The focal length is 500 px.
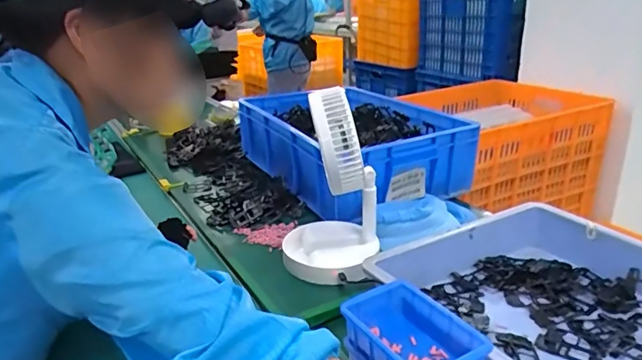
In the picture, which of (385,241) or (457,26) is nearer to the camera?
(385,241)

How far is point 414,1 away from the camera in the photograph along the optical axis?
6.713 feet

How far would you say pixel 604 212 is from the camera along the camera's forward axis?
1.619 meters

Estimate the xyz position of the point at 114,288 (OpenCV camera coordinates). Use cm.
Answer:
(-20.0, 10.5, 46.4)

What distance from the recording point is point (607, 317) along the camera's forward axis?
0.687 meters

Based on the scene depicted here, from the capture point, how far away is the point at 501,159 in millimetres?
1343

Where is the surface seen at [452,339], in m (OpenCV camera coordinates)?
(0.143, 0.176, 0.558)

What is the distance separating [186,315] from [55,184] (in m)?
0.198

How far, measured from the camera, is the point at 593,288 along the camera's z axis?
2.435 feet

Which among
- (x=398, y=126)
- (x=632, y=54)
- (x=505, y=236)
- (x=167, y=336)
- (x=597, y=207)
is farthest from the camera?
(x=632, y=54)

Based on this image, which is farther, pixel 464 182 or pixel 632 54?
pixel 632 54

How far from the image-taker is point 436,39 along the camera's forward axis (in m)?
1.988

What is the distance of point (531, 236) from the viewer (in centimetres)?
83.3

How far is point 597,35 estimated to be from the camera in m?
1.764

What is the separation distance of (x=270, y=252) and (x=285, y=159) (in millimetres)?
272

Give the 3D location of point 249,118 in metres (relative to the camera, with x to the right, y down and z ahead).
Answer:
(-0.174, -0.149, 1.190)

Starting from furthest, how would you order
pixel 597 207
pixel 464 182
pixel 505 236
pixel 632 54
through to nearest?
pixel 632 54, pixel 597 207, pixel 464 182, pixel 505 236

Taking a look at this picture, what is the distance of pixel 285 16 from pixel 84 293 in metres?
2.198

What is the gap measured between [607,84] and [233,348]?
1.828 metres

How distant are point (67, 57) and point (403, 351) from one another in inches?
21.30

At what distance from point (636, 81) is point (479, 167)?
904mm

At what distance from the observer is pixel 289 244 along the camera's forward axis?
848 mm

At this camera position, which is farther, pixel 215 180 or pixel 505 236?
pixel 215 180
